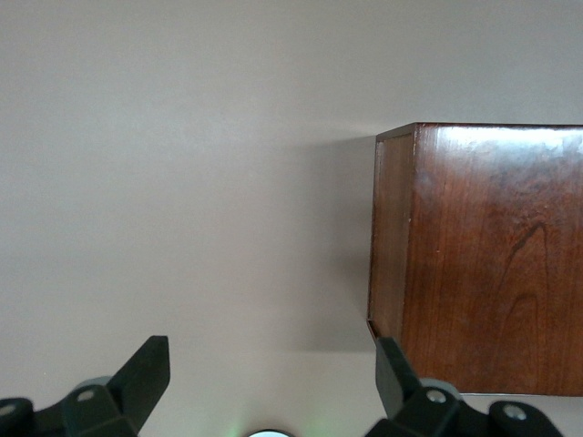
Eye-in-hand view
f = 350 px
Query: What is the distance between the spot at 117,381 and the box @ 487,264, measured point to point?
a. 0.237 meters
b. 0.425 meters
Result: b.
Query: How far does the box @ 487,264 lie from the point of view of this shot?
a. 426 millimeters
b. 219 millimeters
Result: a.
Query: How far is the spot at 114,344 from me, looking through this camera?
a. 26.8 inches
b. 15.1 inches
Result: a.
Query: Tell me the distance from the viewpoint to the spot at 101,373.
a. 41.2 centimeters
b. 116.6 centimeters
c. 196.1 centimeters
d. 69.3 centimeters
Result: d.
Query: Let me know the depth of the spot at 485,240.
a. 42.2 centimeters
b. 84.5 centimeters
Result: a.
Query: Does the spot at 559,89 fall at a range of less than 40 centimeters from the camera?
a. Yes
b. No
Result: b.
